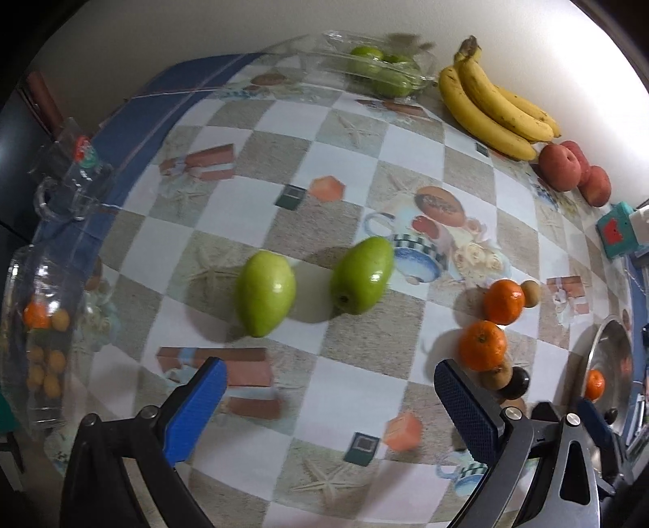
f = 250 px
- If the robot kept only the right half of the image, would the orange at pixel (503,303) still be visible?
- yes
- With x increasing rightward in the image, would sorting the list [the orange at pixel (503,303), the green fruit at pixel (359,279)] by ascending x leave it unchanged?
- no
